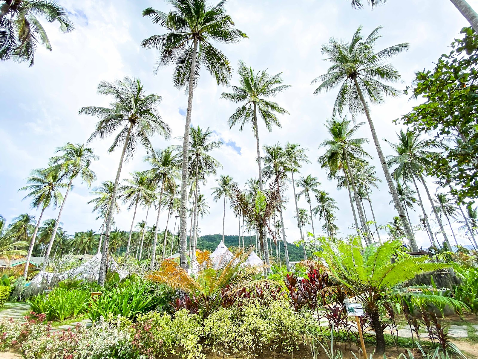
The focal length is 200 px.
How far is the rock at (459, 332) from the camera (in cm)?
401.2
